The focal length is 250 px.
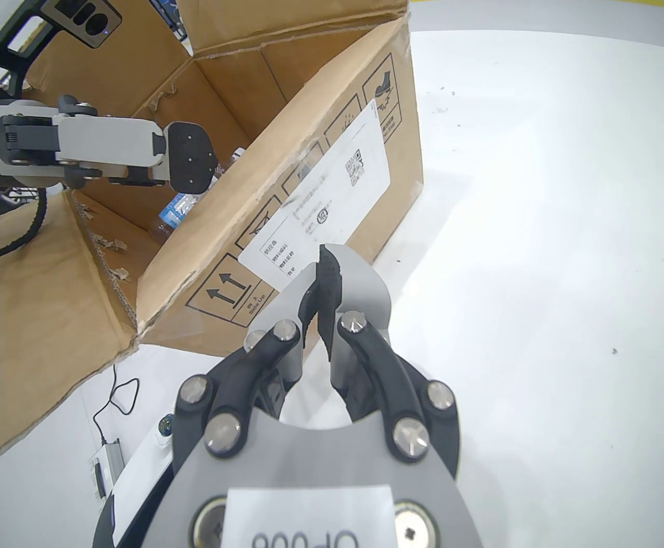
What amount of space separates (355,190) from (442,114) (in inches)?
8.98

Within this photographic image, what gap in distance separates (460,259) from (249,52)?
0.958ft

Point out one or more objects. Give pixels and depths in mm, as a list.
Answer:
- white table (520, 206): 222 mm
- white shipping label (333, 193): 166 mm

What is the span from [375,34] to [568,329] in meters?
0.246

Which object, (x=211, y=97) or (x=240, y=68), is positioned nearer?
(x=240, y=68)

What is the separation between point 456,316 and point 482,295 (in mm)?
29

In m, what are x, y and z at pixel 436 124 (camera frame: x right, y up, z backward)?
(0.145, 0.180, -0.302)

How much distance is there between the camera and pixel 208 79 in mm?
314

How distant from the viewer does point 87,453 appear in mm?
1072

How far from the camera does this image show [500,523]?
0.470 ft

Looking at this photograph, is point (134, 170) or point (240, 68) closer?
point (134, 170)

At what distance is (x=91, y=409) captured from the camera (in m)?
1.175

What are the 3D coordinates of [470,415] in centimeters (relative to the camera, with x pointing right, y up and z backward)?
(11.1, -11.0, -17.6)

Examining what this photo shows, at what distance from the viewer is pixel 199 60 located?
0.295 metres

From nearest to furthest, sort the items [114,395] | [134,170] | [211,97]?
[134,170] < [211,97] < [114,395]

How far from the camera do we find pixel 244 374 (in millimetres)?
70

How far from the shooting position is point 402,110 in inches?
7.04

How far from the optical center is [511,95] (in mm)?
275
